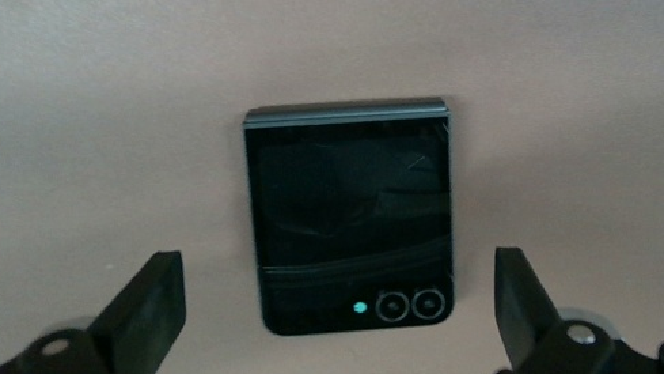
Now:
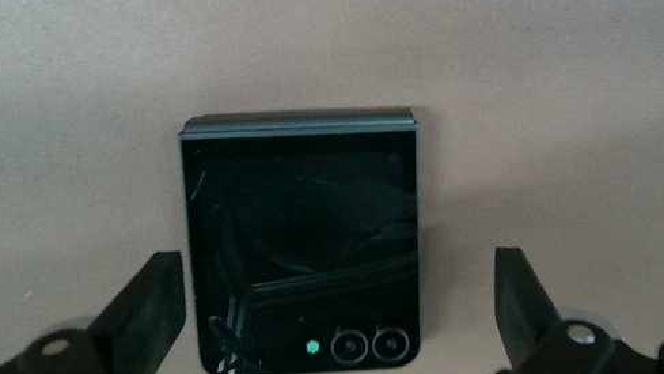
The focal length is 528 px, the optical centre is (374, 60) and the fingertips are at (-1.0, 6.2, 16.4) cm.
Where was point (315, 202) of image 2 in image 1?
[360, 181]
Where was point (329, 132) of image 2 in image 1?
[372, 119]
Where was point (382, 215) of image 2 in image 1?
[418, 191]
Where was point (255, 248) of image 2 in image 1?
[308, 222]
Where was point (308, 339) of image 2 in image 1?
[356, 300]
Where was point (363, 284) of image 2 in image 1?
[403, 252]
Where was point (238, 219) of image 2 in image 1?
[294, 197]
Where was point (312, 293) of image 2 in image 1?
[359, 261]
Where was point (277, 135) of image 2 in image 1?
[327, 123]
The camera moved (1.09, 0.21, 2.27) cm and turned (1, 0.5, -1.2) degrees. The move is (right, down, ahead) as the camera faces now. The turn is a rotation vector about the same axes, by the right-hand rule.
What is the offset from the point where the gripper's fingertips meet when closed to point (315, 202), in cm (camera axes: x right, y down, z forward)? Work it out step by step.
In image 1: (360, 181)
Lens distortion: small
Without the rotation = (360, 181) rotated by (-1, -0.5, 1.2) degrees = (353, 190)
Shift in x = 353 − 315 = 38 px
Pixels from centre = 353 − 374 = -21 px
Depth = (focal length × move right − pixels from centre × move ahead) ÷ shift = (528 × 1.09 − (-21) × 2.27) ÷ 38 = (575.52 − (-47.67)) ÷ 38 = 623.19 ÷ 38 = 16.4 cm
Right of the camera = (x − centre x) × depth ÷ focal length = (315 − 374) × 16.4 ÷ 528 = -1.8 cm
Down from the camera = (y − centre y) × depth ÷ focal length = (202 − 60) × 16.4 ÷ 528 = 4.4 cm
Offset = (right, down, depth) − fingertips = (-1.8, 4.4, 16.4) − (-1.0, 6.2, 16.4) = (-0.8, -1.8, 0.0) cm
Would the fingertips close on that exact spot? no
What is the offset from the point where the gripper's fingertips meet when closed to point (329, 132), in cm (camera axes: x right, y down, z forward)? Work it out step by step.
In image 1: (372, 119)
Lens distortion: small
Without the rotation = (372, 119) rotated by (-1, -0.5, 1.2) degrees = (366, 128)
Shift in x = 366 − 329 = 37 px
Pixels from centre = 366 − 374 = -8 px
Depth = (focal length × move right − pixels from centre × move ahead) ÷ shift = (528 × 1.09 − (-8) × 2.27) ÷ 37 = (575.52 − (-18.16)) ÷ 37 = 593.68 ÷ 37 = 16.0 cm
Right of the camera = (x − centre x) × depth ÷ focal length = (329 − 374) × 16.0 ÷ 528 = -1.4 cm
Down from the camera = (y − centre y) × depth ÷ focal length = (132 − 60) × 16.0 ÷ 528 = 2.2 cm
Offset = (right, down, depth) − fingertips = (-1.4, 2.2, 16.0) − (-1.0, 6.2, 16.4) = (-0.4, -4.0, -0.4) cm
Would the fingertips close on that exact spot? no
